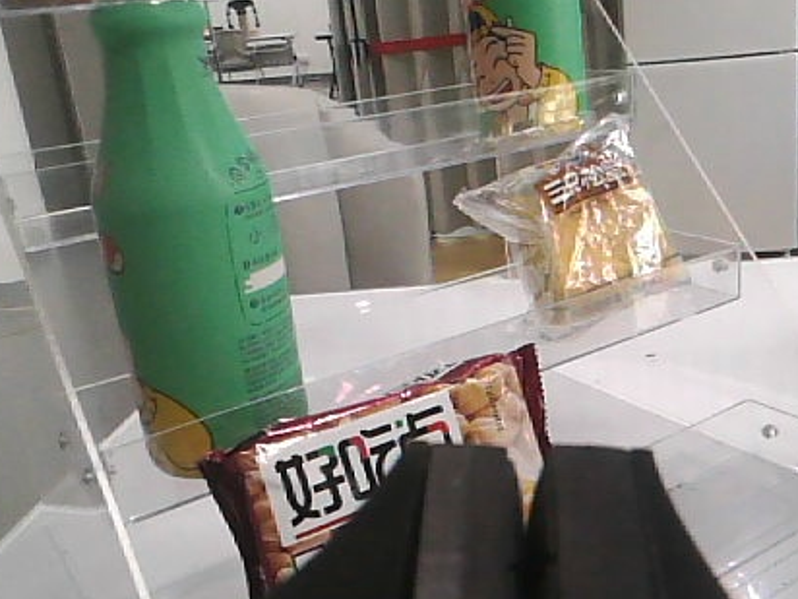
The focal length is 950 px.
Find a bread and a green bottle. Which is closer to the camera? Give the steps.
Bread: pixel (585, 233), depth: about 49.0 cm
Green bottle: pixel (188, 241), depth: about 35.0 cm
Comparison: 35.0 < 49.0
Closer to the camera: green bottle
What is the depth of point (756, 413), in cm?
61.7
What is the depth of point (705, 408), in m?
0.636
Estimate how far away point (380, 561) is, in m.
0.088
